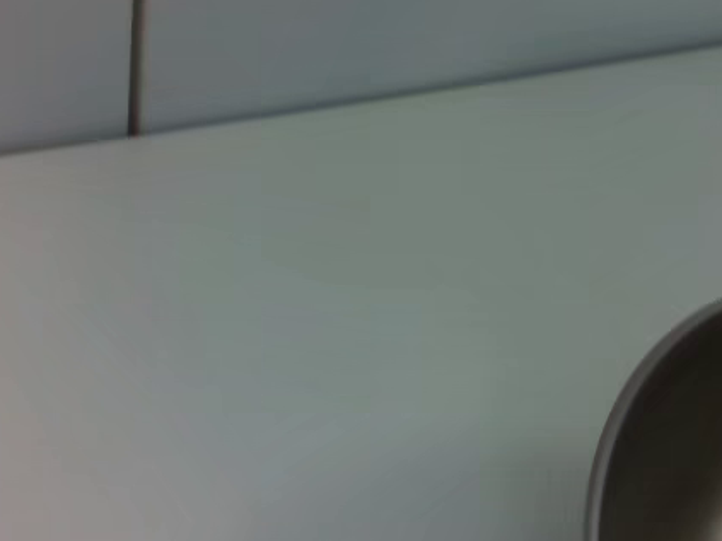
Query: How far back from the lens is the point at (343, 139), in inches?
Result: From the viewpoint of this photo, the point at (343, 139) is 16.0 inches away.
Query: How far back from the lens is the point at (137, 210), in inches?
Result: From the viewpoint of this photo, the point at (137, 210) is 14.2 inches away.
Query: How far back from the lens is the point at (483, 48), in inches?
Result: From the viewpoint of this photo, the point at (483, 48) is 17.2 inches away.
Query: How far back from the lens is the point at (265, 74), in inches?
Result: From the viewpoint of this photo, the point at (265, 74) is 15.4 inches away.
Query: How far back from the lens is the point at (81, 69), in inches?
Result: From the viewpoint of this photo, the point at (81, 69) is 13.8 inches away.
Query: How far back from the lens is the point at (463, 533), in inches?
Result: From the viewpoint of this photo, the point at (463, 533) is 11.7 inches away.
